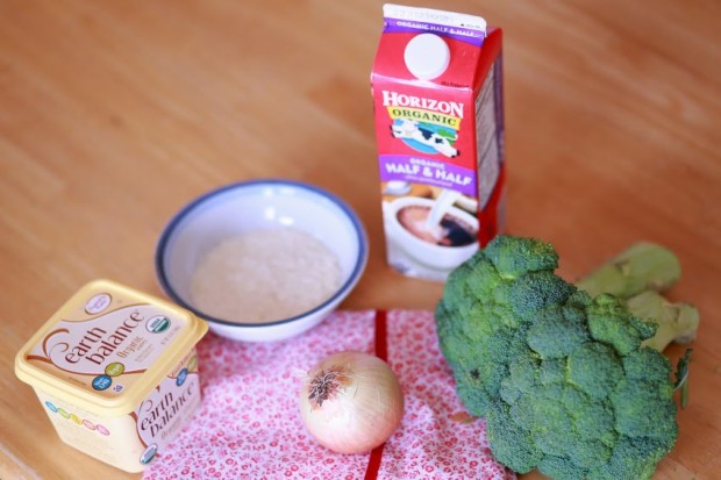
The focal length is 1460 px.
[request] From where this photo was taken, how far away is the horizon organic carton at [438, 136]?
[a] 172 centimeters
[b] 102 centimeters
[c] 61 centimeters
[d] 289 centimeters
[reply] [b]
[request] Give me the difference in range between the white ceramic bowl at [257, 216] and the margarine container at [115, 373], the first being farther.
[a] 18 centimeters
[b] 3 centimeters
[c] 5 centimeters
[d] 10 centimeters
[reply] [a]
[request] closest to cam between the yellow onion at [351, 402] and the blue rim on bowl at [262, 183]?
[a] the yellow onion
[b] the blue rim on bowl
[reply] [a]
[request] Find the depth of the white plastic cap at [427, 56].
[a] 99 centimeters
[b] 57 centimeters
[c] 300 centimeters
[d] 172 centimeters
[reply] [a]
[request] Determine whether point [271, 401] is positioned farther from the camera than point [109, 71].
[a] Yes
[b] No
[reply] [b]
